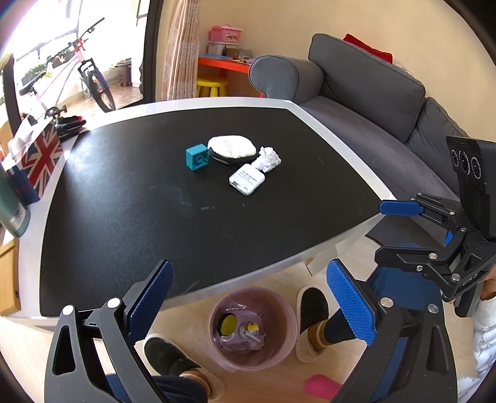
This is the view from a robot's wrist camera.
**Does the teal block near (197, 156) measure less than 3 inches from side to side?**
Yep

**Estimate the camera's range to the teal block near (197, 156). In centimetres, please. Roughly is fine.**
28

